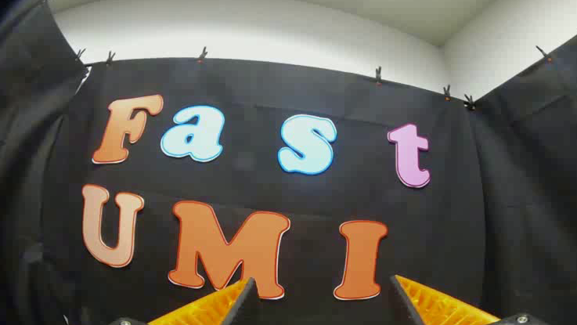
Q: Find the distance between the black cloth wall @ (304, 196) and the camera.
A: 72.9 cm
Q: I'd like the distance from the camera to the spot at (424, 62).
A: 157.3 cm
Q: Which one is deeper in the image, the spot at (303, 4) or the spot at (207, 65)?
A: the spot at (303, 4)
Q: is the spot at (403, 237) closer than 120 cm to the camera
(Y/N)
A: Y
Q: How much distance separates the camera from the spot at (466, 44)?
A: 131.6 cm
Q: Distance of the spot at (131, 180) from the lens?
A: 76.0 cm
